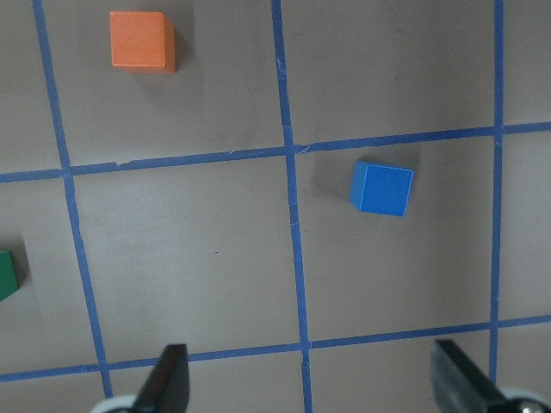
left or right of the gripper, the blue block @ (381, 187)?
Easy: right.
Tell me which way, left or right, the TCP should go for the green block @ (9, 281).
My answer: left.
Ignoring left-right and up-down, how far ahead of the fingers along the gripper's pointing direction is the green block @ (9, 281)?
It's 27.8 cm.
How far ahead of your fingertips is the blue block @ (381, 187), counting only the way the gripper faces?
Still 25.5 cm.
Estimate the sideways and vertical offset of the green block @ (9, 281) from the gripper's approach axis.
Go 31.2 cm left and 5.7 cm down.
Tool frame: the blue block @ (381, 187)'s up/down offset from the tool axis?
Just 5.0 cm up.
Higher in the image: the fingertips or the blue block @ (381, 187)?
In the image, the blue block @ (381, 187) appears higher than the fingertips.
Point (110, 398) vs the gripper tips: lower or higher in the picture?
Point (110, 398) is lower in the picture.
